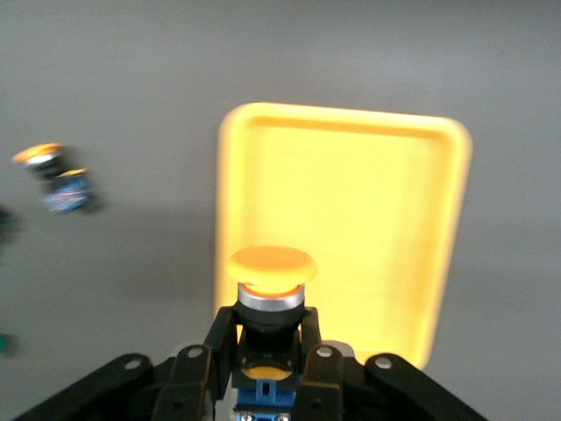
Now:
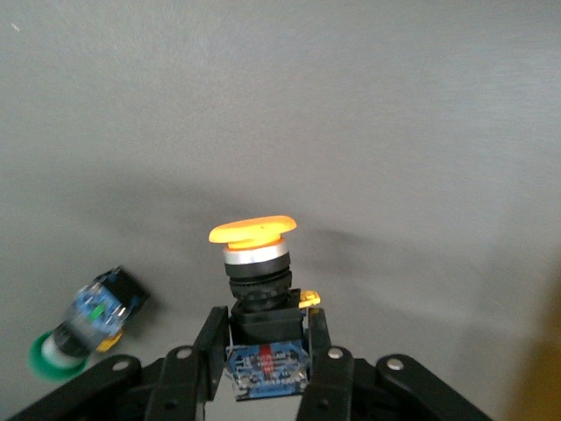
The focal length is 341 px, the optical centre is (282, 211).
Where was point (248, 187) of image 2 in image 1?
[48, 139]
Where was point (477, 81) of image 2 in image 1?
[150, 63]
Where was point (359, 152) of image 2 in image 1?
[102, 110]
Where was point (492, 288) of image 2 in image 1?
[191, 173]
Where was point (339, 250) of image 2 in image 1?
[107, 167]
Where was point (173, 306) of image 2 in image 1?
[24, 218]
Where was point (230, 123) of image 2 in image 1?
[28, 104]
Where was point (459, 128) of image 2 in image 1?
[148, 89]
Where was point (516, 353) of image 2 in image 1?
[214, 206]
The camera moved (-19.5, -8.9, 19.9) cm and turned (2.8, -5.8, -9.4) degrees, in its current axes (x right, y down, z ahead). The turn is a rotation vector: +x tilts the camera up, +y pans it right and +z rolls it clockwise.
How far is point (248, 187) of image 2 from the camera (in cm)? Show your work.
Match in image 1: (48, 139)
Lens distortion: small
Corrected for the turn = (48, 139) rotated by (-2.8, 5.8, 9.4) degrees = (110, 128)
Parallax in x = 110 - 248 = -138 px
Pixels from centre = 110 - 282 = -172 px
Depth = (focal length × move right - pixels from centre × move ahead) / parallax = (341 × (-19.5) - (-172) × 19.9) / (-138) = (-6649.5 - (-3422.8)) / (-138) = -3226.7 / (-138) = 23.4 cm
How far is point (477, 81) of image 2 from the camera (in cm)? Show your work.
Match in image 1: (150, 63)
Lens distortion: small
Corrected for the turn = (150, 63) rotated by (-2.8, 5.8, 9.4) degrees = (213, 71)
Parallax in x = 213 - 477 = -264 px
Pixels from centre = 213 - 282 = -69 px
Depth = (focal length × move right - pixels from centre × move ahead) / parallax = (341 × (-19.5) - (-69) × 19.9) / (-264) = (-6649.5 - (-1373.1)) / (-264) = -5276.4 / (-264) = 20.0 cm
